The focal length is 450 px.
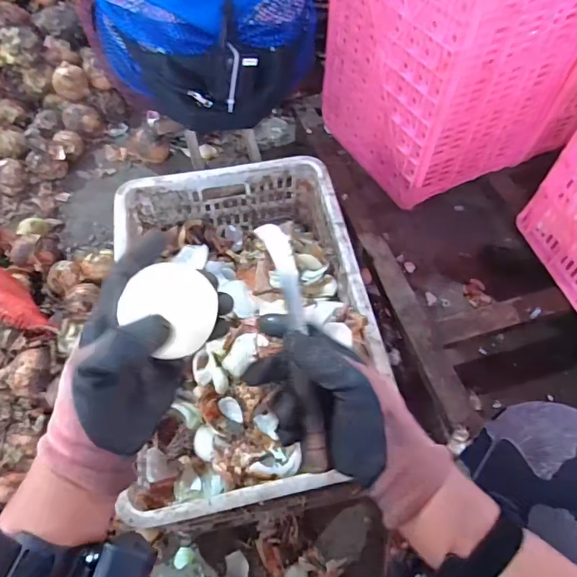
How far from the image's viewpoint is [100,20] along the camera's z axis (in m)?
0.802

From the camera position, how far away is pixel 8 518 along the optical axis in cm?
29.6

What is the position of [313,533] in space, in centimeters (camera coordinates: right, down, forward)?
(4.1, 39.6, 73.2)

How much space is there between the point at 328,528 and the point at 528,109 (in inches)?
32.57

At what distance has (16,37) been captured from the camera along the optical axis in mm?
1037

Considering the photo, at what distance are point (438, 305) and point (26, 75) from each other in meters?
1.113

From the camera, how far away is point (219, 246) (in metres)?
0.828

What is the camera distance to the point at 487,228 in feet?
3.521

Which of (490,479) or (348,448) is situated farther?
(490,479)

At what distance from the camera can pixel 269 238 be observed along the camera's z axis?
387 mm

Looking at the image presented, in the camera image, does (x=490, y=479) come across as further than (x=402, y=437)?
Yes

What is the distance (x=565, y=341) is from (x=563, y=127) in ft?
1.434

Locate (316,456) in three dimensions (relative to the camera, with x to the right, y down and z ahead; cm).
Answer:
(2.2, 12.9, 34.7)

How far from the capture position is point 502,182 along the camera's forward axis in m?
1.069

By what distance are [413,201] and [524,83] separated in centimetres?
26.6

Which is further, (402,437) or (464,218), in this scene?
(464,218)

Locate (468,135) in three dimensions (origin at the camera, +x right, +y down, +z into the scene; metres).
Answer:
(0.321, -0.273, 0.809)

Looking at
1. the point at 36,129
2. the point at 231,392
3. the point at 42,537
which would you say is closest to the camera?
the point at 42,537

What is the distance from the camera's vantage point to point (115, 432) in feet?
1.037

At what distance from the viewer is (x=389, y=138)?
86.7 centimetres

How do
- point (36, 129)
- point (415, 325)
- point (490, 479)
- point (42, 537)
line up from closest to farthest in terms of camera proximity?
1. point (42, 537)
2. point (490, 479)
3. point (415, 325)
4. point (36, 129)

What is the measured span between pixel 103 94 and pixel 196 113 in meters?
0.425

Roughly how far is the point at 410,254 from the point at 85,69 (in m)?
0.920
